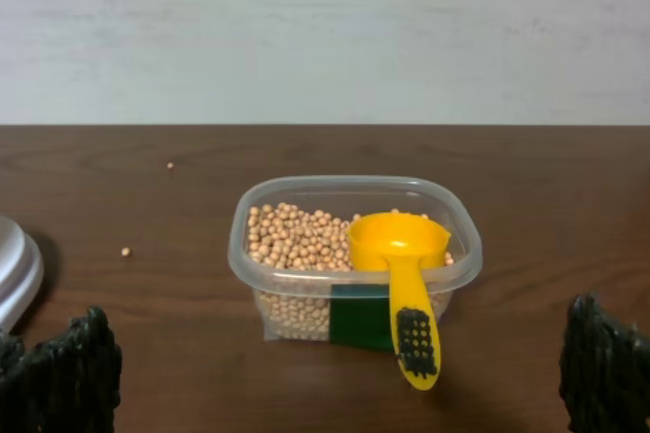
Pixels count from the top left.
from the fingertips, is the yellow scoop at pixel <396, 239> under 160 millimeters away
no

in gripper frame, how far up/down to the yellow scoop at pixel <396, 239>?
89 millimeters down

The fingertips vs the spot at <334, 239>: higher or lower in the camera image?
lower

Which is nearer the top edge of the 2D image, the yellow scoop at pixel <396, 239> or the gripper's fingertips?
the yellow scoop at pixel <396, 239>

